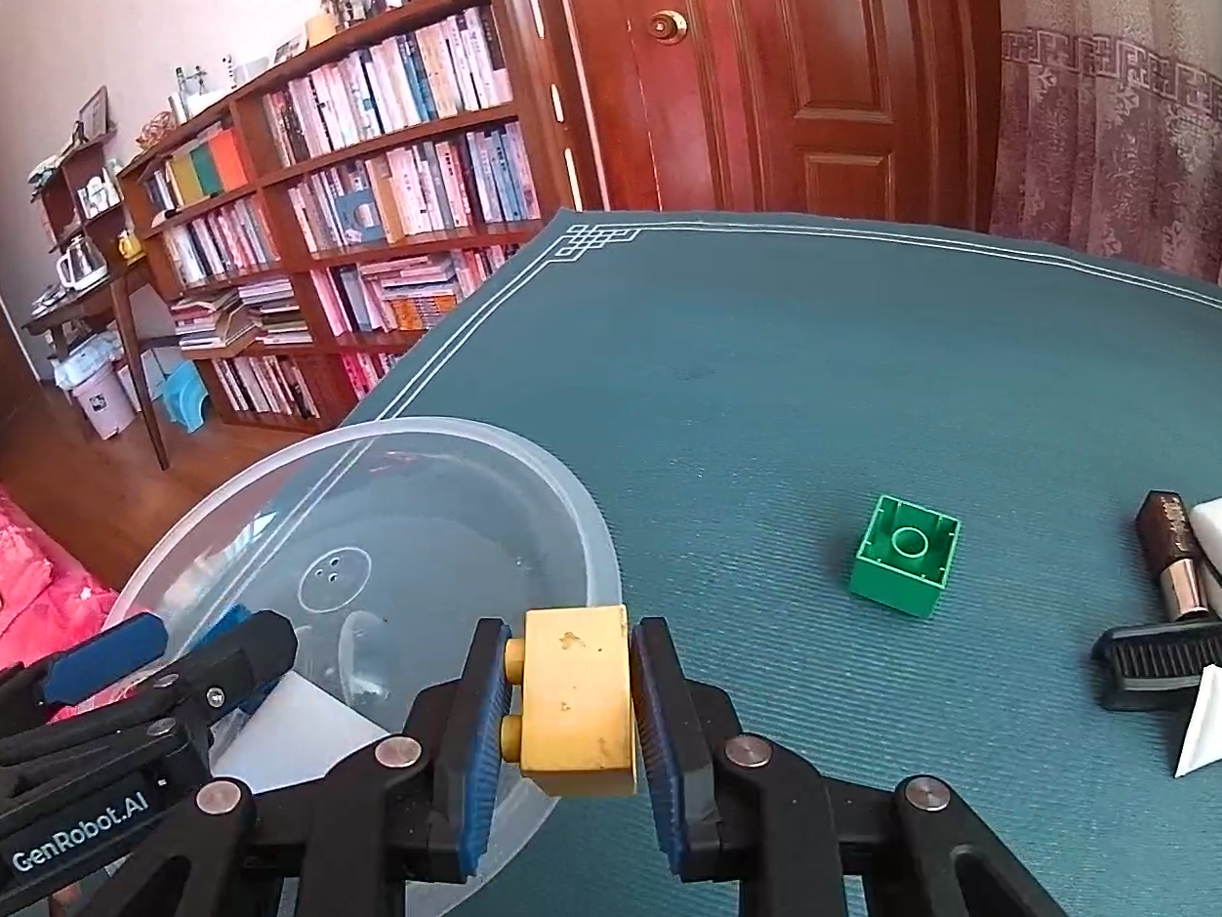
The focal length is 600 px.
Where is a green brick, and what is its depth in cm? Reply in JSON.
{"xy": [903, 564], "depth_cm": 17.2}
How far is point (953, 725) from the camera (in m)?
0.143
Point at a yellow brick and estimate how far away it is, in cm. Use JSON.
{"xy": [577, 719], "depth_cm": 9.5}
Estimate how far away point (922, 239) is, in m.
0.386
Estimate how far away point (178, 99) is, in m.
1.240
